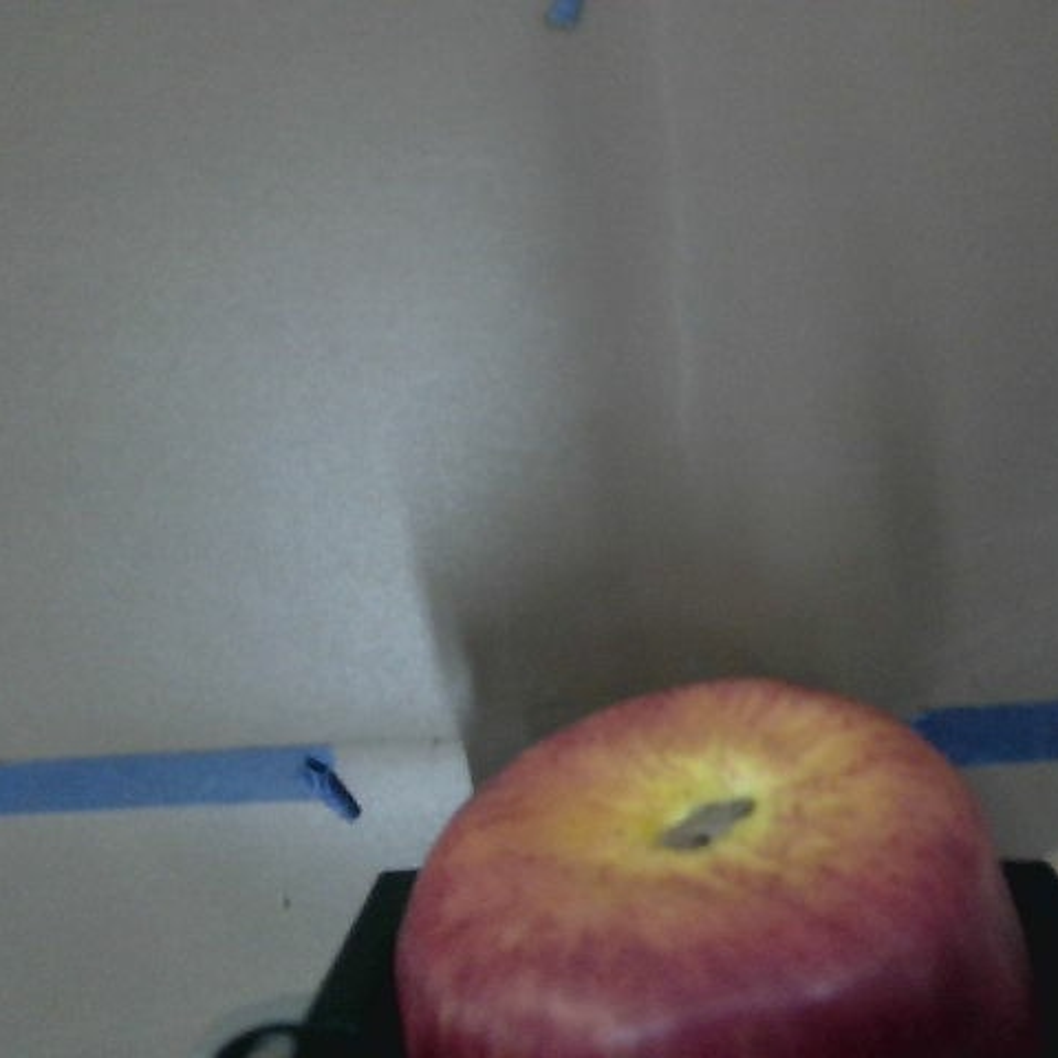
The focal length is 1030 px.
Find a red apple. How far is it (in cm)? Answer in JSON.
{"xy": [743, 869], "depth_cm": 10.4}
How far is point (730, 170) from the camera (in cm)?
12.6
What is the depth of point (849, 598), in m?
0.143
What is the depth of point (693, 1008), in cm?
9.2
